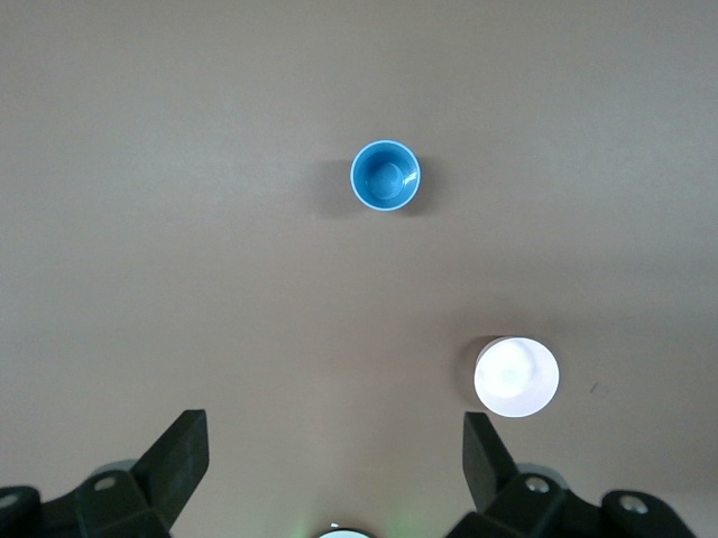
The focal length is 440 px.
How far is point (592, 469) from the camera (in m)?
0.674
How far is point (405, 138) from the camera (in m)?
0.608
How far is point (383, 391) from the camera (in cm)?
66.9
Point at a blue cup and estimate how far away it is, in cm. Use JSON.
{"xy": [385, 168], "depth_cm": 61.1}
